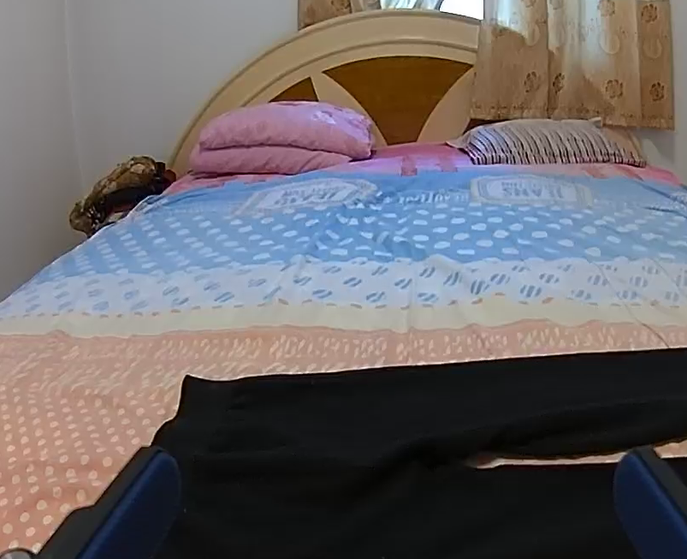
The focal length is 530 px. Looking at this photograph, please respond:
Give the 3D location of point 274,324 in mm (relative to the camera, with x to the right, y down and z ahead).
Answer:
(-86, 54, 642)

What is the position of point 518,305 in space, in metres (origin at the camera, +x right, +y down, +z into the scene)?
(0.218, 0.031, 0.629)

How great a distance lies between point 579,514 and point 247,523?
22.2 cm

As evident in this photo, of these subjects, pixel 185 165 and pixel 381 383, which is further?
pixel 185 165

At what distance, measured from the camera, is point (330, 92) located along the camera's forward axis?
192.7 centimetres

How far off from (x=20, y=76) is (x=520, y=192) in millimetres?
1907

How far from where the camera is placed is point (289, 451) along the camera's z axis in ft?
1.255

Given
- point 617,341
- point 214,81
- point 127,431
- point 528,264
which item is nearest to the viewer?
point 127,431

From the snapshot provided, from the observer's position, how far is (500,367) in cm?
47.9

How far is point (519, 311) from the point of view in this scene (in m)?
0.612

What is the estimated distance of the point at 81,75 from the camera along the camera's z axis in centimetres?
204.3

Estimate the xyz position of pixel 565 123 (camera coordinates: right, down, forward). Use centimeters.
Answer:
(77.3, -56.2, 168.2)

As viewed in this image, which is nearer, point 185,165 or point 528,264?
point 528,264

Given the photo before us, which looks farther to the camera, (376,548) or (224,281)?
(224,281)

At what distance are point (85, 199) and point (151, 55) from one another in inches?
26.77

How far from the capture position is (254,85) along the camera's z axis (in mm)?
1956

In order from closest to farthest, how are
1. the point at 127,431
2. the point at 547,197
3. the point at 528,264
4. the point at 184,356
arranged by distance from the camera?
the point at 127,431 → the point at 184,356 → the point at 528,264 → the point at 547,197

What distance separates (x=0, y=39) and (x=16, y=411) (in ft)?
5.846

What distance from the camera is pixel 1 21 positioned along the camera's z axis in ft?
5.004

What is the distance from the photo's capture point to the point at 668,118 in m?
1.774

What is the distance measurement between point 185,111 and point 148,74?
249 millimetres

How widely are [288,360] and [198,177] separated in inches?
51.98

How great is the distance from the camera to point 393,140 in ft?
6.465
